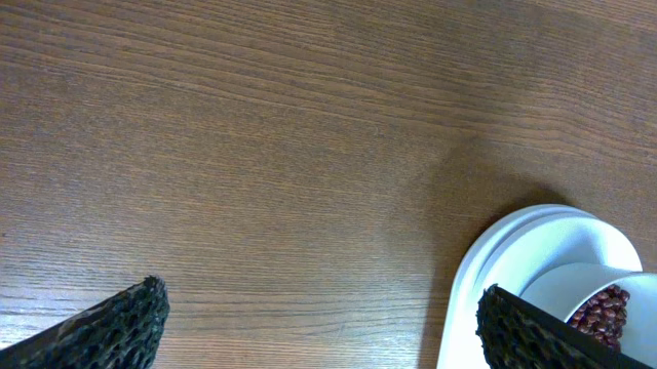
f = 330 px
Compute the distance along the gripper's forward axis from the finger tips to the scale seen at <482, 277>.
about 11.5 centimeters
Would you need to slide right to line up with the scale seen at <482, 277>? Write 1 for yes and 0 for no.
1
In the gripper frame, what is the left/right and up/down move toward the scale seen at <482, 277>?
11.1 centimeters right; 9.3 centimeters down
